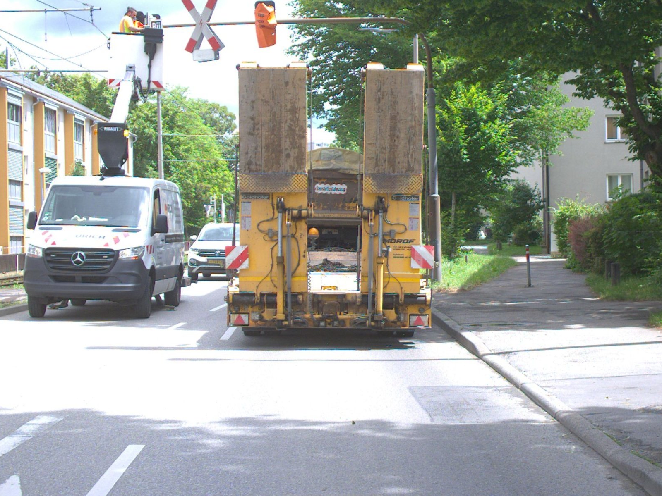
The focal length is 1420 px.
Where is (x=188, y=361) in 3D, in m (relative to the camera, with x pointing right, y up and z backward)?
(-1.61, -1.27, -16.03)

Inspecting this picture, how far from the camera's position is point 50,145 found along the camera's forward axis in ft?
238

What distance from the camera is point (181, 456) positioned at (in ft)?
31.1

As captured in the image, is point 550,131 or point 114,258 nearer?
point 114,258

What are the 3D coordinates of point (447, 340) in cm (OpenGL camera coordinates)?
(157, -125, -1919)

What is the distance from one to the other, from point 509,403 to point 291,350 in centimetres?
562

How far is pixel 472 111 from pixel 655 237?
11.9 m

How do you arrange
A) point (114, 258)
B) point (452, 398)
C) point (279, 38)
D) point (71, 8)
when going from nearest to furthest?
point (452, 398), point (114, 258), point (279, 38), point (71, 8)

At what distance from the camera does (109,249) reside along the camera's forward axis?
868 inches

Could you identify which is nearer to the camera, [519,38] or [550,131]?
[519,38]

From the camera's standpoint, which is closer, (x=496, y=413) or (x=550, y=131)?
(x=496, y=413)

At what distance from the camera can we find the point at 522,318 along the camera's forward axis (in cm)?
2119

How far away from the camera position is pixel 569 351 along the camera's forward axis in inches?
637

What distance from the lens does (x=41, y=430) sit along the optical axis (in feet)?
34.7

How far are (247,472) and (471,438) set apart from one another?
2.11m

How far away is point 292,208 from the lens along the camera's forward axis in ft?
55.4

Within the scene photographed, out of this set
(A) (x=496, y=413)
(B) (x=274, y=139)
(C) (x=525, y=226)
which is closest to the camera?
(A) (x=496, y=413)

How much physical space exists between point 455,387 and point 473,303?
1212 centimetres

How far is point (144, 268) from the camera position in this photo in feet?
72.3

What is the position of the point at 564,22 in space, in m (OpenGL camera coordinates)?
(4.36, 4.19, -26.45)

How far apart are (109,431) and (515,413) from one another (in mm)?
3332

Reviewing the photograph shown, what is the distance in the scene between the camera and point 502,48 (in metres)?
23.4

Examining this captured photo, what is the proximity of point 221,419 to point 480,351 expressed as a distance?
6.53m
